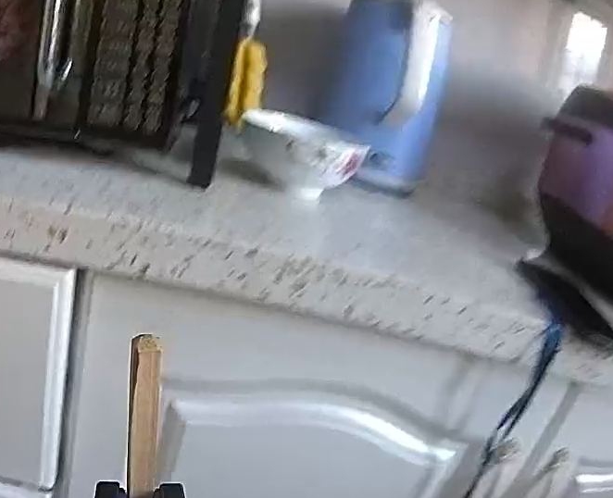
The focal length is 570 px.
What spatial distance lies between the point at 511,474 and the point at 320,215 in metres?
0.32

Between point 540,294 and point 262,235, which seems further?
point 540,294

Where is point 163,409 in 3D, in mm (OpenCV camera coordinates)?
(-118, 134, 452)

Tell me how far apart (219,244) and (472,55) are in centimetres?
65.5

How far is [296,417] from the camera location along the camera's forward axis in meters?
0.47

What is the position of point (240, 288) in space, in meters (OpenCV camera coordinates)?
(-0.046, 0.027, 0.396)

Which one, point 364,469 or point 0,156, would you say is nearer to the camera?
point 0,156

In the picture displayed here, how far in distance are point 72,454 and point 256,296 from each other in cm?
23.3

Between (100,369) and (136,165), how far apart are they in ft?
0.64

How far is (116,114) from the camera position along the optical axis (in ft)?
1.46

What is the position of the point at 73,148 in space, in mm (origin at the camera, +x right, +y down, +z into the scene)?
(-216, -103, 512)

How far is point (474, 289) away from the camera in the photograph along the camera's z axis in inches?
17.88

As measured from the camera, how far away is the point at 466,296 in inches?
16.99

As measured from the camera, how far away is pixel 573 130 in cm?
67.9

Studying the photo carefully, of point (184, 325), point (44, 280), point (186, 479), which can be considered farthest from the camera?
point (186, 479)

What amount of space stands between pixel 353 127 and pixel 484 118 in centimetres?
30.5

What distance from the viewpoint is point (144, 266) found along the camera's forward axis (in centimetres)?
38.0

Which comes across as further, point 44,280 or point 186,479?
point 186,479

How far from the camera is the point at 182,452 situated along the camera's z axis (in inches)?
18.30

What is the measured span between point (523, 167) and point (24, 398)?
83.4cm

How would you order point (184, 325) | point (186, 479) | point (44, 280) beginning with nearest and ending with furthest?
point (44, 280) < point (184, 325) < point (186, 479)

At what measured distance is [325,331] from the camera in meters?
0.43

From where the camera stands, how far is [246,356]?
1.432ft
